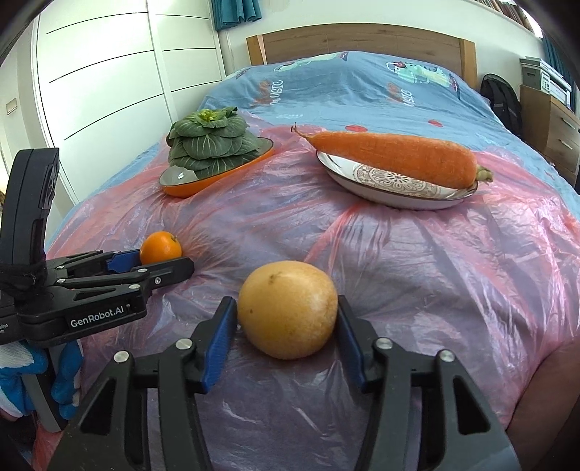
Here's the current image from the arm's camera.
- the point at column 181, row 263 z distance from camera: 14.6 cm.
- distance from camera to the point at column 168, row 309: 12.9 cm.
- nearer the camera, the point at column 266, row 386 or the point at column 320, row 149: The point at column 266, row 386.
